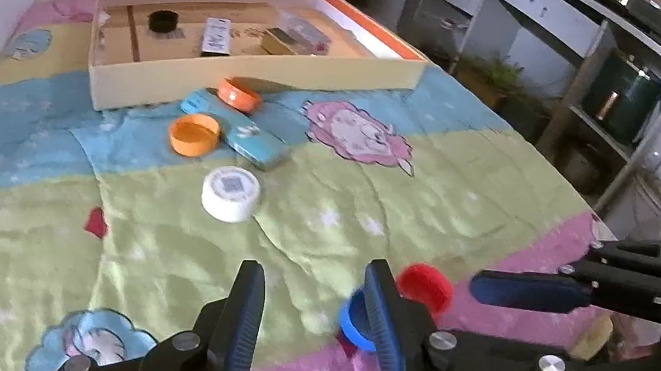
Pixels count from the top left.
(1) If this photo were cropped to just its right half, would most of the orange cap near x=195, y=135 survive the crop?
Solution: No
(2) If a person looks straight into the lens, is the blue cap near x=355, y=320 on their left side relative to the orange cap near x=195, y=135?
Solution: Yes
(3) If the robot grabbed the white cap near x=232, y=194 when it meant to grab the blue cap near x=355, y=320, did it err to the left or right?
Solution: Left
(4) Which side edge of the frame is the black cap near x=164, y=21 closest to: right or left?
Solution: Left
